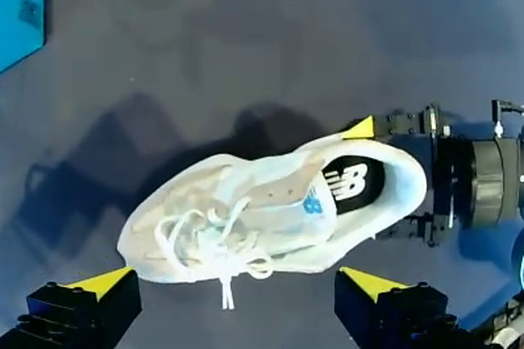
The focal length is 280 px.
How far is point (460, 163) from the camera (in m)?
0.175
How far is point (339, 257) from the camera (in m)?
0.202
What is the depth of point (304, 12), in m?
0.279
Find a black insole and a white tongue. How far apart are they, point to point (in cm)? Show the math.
Black insole: pixel (353, 177), depth ≈ 25.7 cm
White tongue: pixel (303, 223), depth ≈ 21.2 cm
Offset in the image plane ≈ 7.0 cm
Depth offset = 25.7 - 21.2 = 4.5 cm
Total distance = √(offset in the image plane² + depth offset²) = √(7.0² + 4.5²) = 8.3 cm
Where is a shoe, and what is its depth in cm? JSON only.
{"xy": [233, 216], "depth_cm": 20.0}
